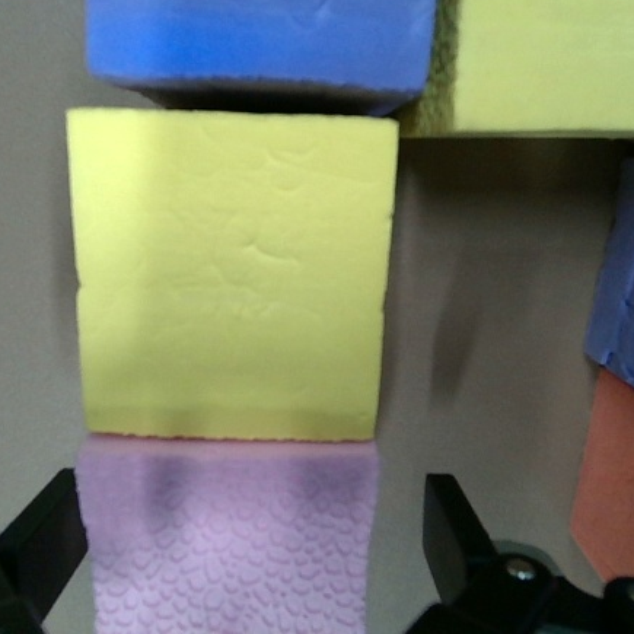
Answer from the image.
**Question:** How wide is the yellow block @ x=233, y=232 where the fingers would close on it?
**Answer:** 2.2 inches

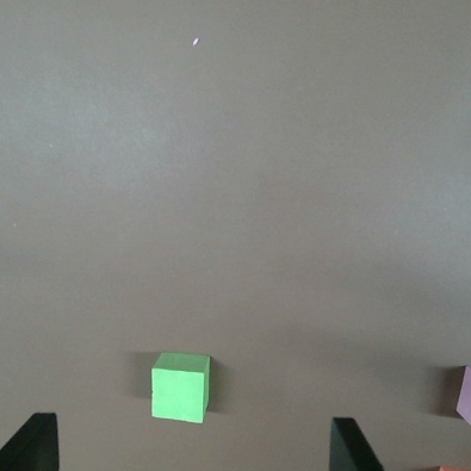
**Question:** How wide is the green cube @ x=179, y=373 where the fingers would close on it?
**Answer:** 2.4 inches

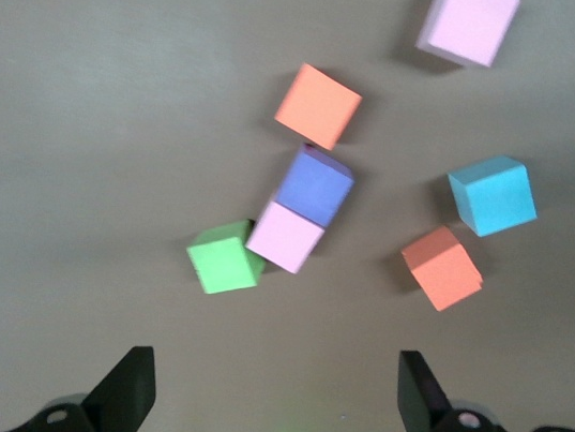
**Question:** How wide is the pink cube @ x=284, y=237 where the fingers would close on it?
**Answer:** 2.5 inches

